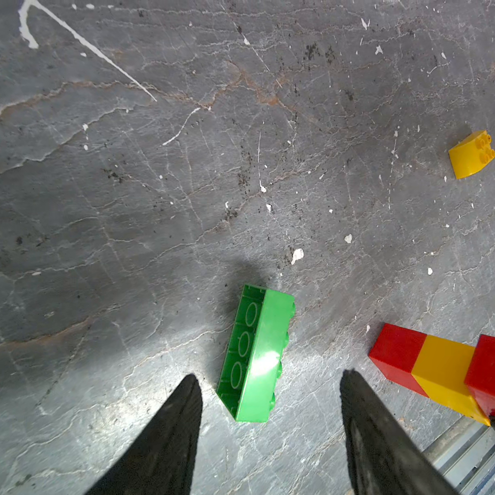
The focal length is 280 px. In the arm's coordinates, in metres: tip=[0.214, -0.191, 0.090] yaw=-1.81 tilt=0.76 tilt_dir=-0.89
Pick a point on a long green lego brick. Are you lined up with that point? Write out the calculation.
Long green lego brick: at (257, 355)
Where the gripper would land, going straight down: (206, 342)
Error right in the image ≈ 0.018 m
Error up in the image ≈ -0.002 m
Image right, in the arm's axes = (cos(yaw), sin(yaw)) = (cos(-1.81), sin(-1.81)) = (-0.237, -0.972)
Image up, in the arm's axes = (-sin(yaw), cos(yaw)) = (0.972, -0.237)
Move = error right × image right + error up × image up = 0.018 × (-0.237, -0.972) + (-0.002) × (0.972, -0.237) = (-0.006, -0.017) m
New position = tip + move = (0.214, -0.191) + (-0.006, -0.017) = (0.208, -0.208) m
Length of the move = √((-0.006)² + (-0.017)²) = 0.018 m
Lined up (within 0.02 m)? 0.018 < 0.02, so yes
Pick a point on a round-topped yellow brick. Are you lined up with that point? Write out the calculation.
Round-topped yellow brick: at (470, 155)
Where the gripper would land, going straight down: (206, 342)
Error right in the image ≈ 0.271 m
Error up in the image ≈ 0.150 m
Image right, in the arm's axes = (cos(yaw), sin(yaw)) = (cos(-1.81), sin(-1.81)) = (-0.237, -0.972)
Image up, in the arm's axes = (-sin(yaw), cos(yaw)) = (0.972, -0.237)
Move = error right × image right + error up × image up = 0.271 × (-0.237, -0.972) + 0.150 × (0.972, -0.237) = (0.082, -0.299) m
New position = tip + move = (0.214, -0.191) + (0.082, -0.299) = (0.296, -0.490) m
Length of the move = √(0.082² + (-0.299)²) = 0.310 m
Lined up (within 0.02 m)? 0.310 ≥ 0.02, so no
